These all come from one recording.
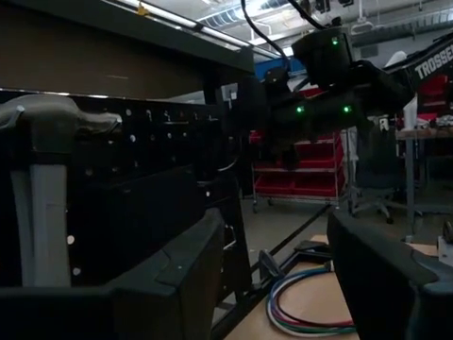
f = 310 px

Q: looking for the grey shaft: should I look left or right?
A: left
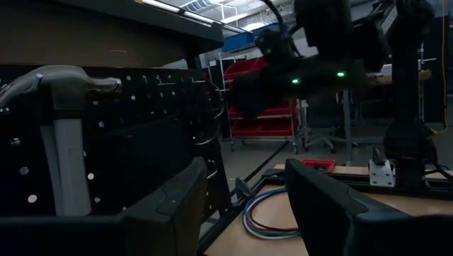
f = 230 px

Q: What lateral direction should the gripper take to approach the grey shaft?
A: left
